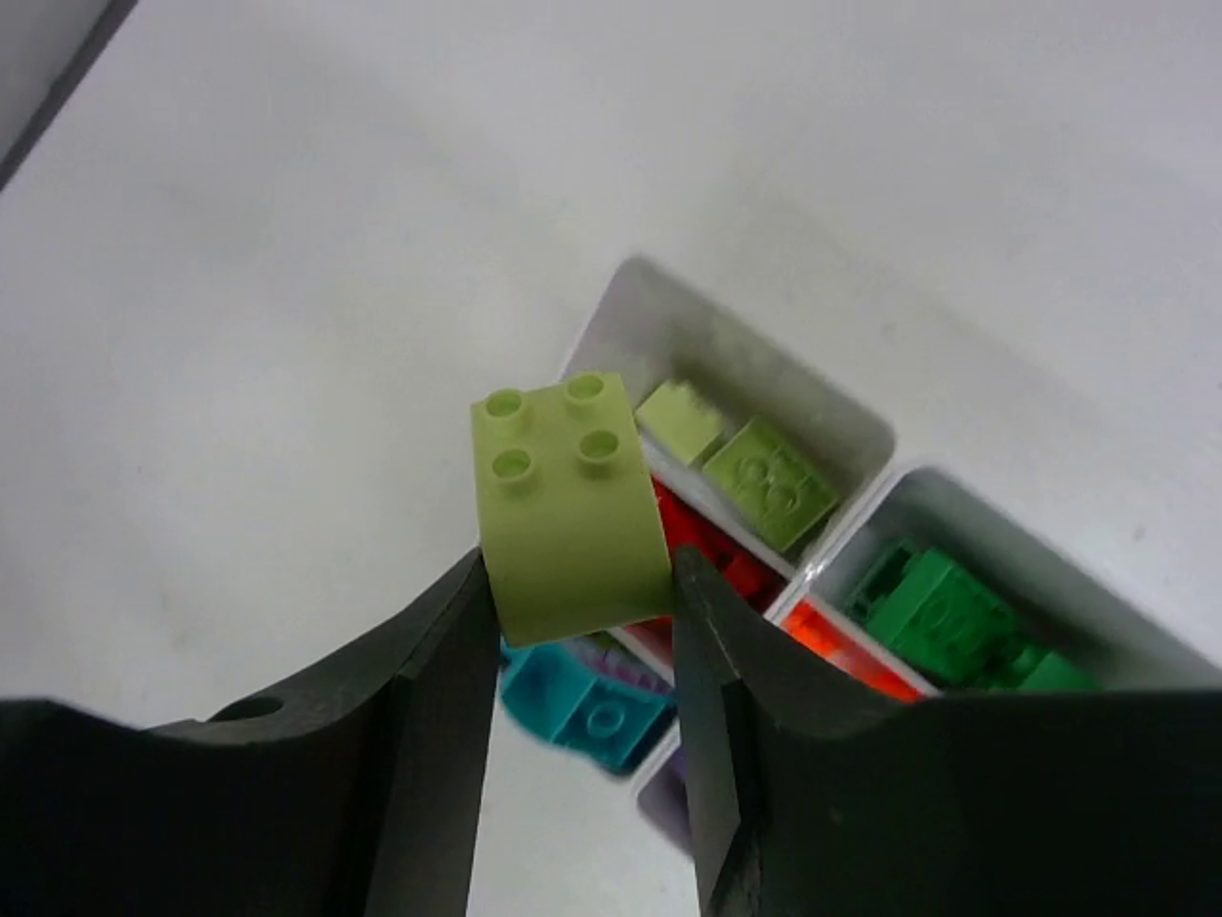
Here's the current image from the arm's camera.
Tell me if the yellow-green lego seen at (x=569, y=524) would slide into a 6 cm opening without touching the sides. yes
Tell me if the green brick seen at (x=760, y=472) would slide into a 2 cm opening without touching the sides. no
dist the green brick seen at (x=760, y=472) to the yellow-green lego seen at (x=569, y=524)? 18.4 cm
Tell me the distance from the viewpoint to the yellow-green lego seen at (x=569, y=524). 12.9 cm
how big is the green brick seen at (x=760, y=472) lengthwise 4.6 cm
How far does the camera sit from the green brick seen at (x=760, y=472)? 30.1 cm
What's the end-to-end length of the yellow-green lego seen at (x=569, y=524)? 4.5 cm
